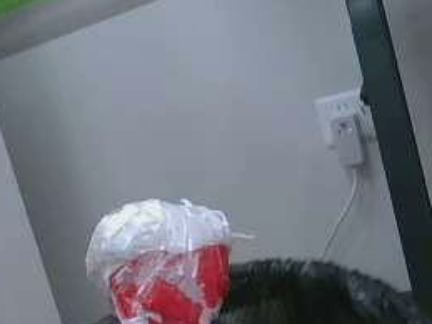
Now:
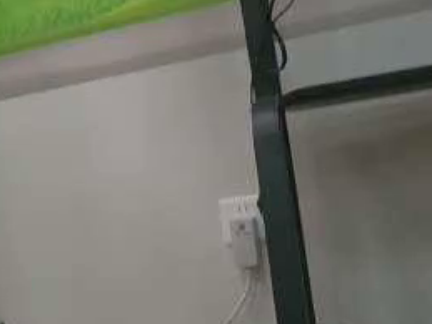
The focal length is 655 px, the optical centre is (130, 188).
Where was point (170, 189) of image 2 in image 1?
[264, 96]
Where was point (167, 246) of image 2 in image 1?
[266, 155]
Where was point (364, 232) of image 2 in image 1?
out of view
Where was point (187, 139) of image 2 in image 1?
[276, 41]
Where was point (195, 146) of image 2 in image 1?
[286, 47]
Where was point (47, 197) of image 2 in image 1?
[138, 121]
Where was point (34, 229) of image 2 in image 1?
[129, 154]
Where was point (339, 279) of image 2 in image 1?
out of view
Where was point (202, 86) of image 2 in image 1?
out of view
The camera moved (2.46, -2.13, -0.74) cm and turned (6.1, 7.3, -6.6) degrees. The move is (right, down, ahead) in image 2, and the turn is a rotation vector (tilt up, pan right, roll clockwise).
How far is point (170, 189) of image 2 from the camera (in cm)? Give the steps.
In image 1: (264, 96)
Lens distortion: small
Corrected for the turn = (264, 96) rotated by (-6.1, -7.3, 6.6) degrees = (184, 178)
Disparity in x = 184 − 170 = 14 px
Pixels from centre = 184 − 130 = 54 px
Depth = (focal length × move right − pixels from centre × move ahead) / disparity = (655 × 2.46 − 54 × (-0.74)) / 14 = (1611.3 − (-39.96)) / 14 = 1651.26 / 14 = 117.9 cm
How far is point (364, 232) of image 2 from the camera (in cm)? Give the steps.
In image 1: out of view, so can't triangulate
Depth by eye ≈ 109.5 cm
